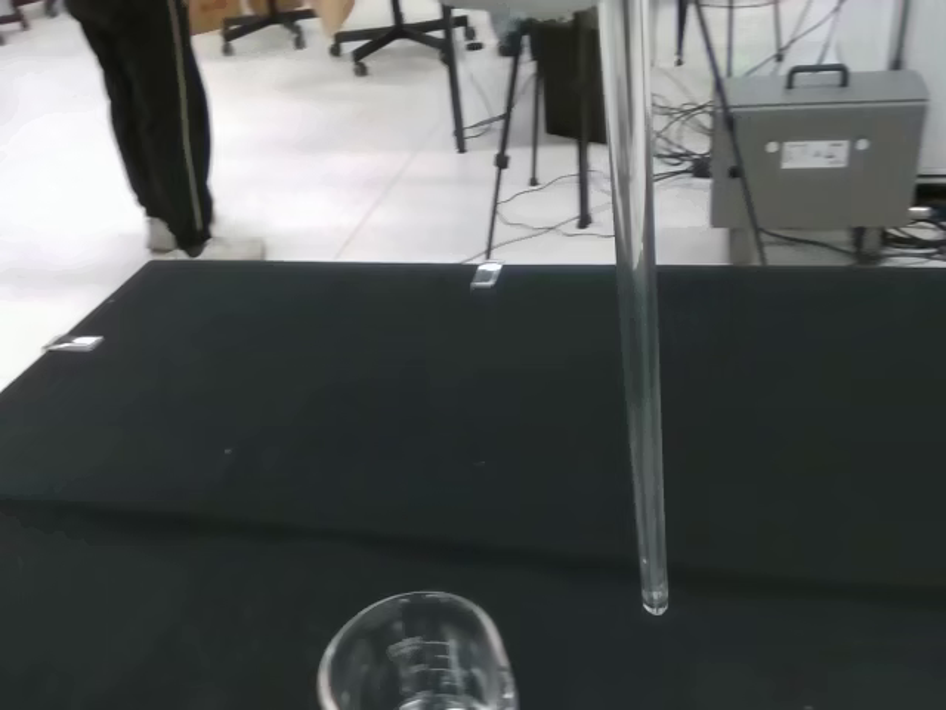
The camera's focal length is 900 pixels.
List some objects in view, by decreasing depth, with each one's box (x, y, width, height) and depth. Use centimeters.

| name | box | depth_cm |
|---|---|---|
| black tripod | [330, 0, 146, 77] | 419.9 |
| gray metal box | [711, 71, 217, 158] | 205.3 |
| metal table clip | [470, 262, 33, 28] | 79.5 |
| metal table clip | [43, 334, 60, 20] | 77.4 |
| clear glass beaker | [318, 592, 199, 118] | 37.7 |

